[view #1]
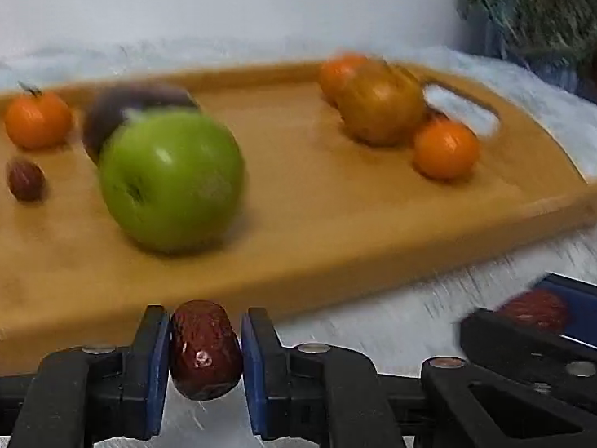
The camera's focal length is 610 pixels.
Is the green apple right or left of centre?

left

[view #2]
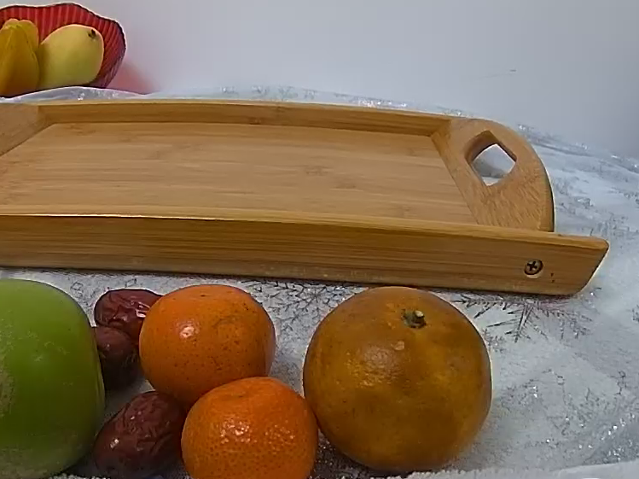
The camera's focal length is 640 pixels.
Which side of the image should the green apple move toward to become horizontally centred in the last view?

right

